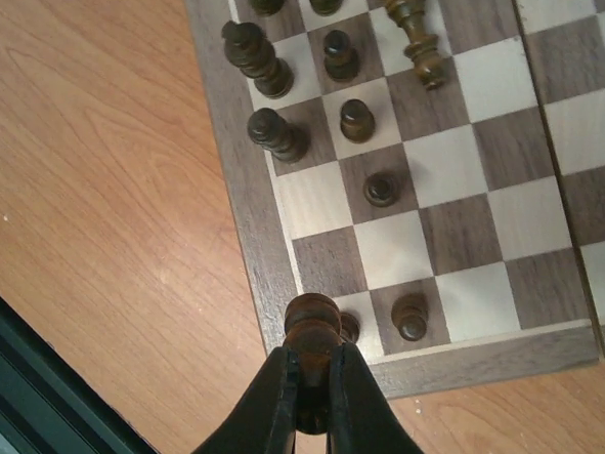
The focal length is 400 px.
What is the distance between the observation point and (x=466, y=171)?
172 millimetres

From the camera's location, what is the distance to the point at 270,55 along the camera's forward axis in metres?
0.154

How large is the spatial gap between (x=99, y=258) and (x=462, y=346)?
0.203 metres

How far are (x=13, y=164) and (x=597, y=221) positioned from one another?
31.3 cm

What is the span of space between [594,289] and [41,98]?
0.307 metres

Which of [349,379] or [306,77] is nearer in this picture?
[349,379]

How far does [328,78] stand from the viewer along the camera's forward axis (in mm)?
183

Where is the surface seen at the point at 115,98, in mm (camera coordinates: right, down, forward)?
(-108, -74, 231)

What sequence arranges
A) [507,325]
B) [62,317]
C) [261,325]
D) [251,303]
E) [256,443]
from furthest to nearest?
1. [62,317]
2. [251,303]
3. [261,325]
4. [507,325]
5. [256,443]

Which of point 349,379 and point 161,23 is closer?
point 349,379

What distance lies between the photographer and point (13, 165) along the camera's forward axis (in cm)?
24.6

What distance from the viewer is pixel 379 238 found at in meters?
0.181

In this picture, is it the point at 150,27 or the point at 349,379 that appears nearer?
the point at 349,379

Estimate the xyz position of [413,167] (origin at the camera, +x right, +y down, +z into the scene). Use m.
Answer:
(0.049, -0.026, 0.177)

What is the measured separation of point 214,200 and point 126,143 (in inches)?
2.48

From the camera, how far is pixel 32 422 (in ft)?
0.825

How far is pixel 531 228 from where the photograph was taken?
0.168 meters

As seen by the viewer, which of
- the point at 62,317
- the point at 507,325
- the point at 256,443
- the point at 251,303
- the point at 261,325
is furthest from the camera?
the point at 62,317

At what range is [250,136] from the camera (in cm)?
14.6

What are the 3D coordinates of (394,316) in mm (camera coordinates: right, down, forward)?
(40, 39, 173)

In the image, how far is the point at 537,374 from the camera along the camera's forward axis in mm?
169

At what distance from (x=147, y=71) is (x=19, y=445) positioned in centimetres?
24.4

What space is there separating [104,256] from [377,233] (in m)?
0.160
